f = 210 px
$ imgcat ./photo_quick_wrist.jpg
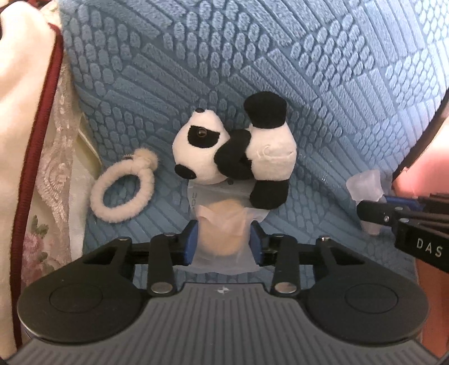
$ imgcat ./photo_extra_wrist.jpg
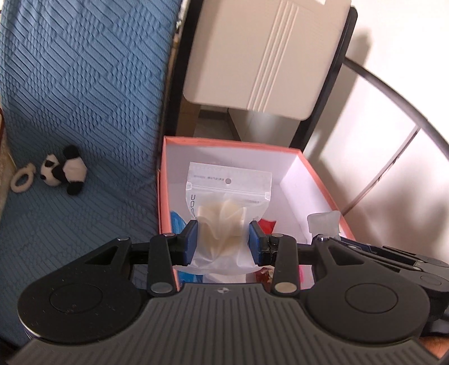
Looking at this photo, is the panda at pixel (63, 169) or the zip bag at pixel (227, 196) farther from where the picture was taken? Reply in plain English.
Measured from the camera, the farther of the panda at pixel (63, 169) and the zip bag at pixel (227, 196) is the panda.
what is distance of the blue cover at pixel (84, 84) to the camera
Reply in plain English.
Looking through the camera, the blue cover at pixel (84, 84) is about 27.1 cm away.
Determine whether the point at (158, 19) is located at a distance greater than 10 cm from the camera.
Yes.
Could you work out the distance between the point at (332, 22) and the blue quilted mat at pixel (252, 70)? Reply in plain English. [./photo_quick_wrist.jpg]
From the point at (332, 22) to the blue quilted mat at pixel (252, 70) it is 6.6 cm.
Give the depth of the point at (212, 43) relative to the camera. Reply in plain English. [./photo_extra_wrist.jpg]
The distance from the camera to the point at (212, 43) comes out to 29.0 cm.
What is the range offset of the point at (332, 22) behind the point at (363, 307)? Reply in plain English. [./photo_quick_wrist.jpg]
Measured from the camera, the point at (332, 22) sits behind the point at (363, 307) by 5.0 cm.
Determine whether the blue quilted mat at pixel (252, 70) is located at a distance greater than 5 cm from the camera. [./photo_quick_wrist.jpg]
Yes.
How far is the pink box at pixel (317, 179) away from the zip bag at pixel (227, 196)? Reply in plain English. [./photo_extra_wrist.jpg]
The distance separating the pink box at pixel (317, 179) and the zip bag at pixel (227, 196) is roughly 28.6 cm.
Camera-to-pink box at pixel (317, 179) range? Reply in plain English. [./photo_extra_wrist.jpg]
Measured from the camera, the pink box at pixel (317, 179) is 40.3 cm away.
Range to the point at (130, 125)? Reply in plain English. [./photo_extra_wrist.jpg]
The photo places the point at (130, 125) at a depth of 34.6 cm.
